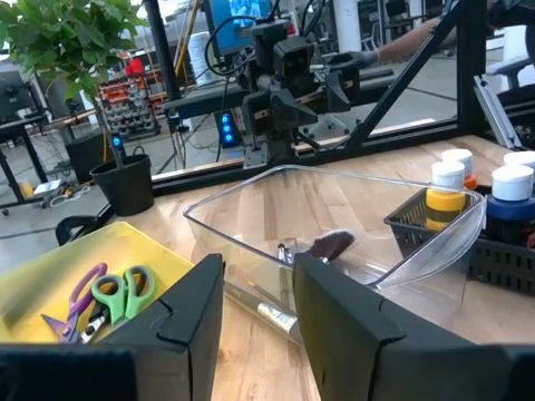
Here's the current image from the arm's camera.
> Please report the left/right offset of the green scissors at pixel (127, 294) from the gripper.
left by 0.126 metres
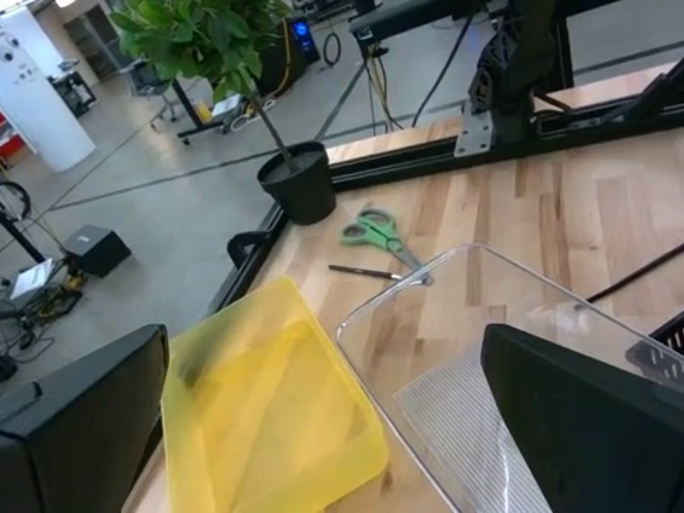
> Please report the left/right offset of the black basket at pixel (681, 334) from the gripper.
right by 0.272 metres
